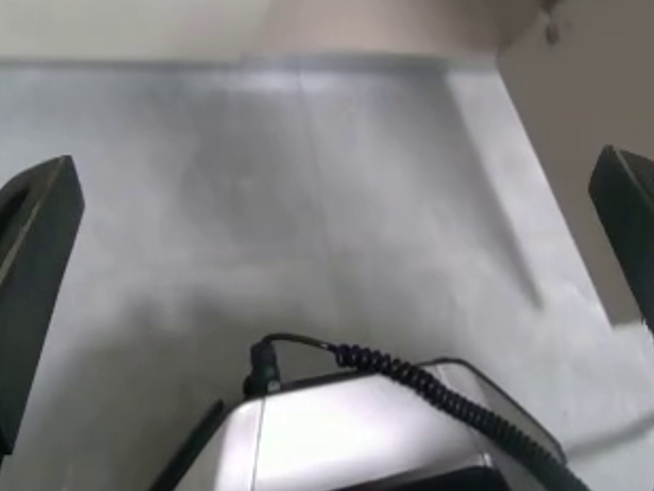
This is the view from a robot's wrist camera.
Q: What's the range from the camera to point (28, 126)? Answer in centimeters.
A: 81.0 cm
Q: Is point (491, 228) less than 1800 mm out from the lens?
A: yes
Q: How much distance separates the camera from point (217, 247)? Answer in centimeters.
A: 87.5 cm
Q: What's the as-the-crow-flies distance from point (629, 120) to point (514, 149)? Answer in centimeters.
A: 28.1 cm
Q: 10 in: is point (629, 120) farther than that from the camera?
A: yes
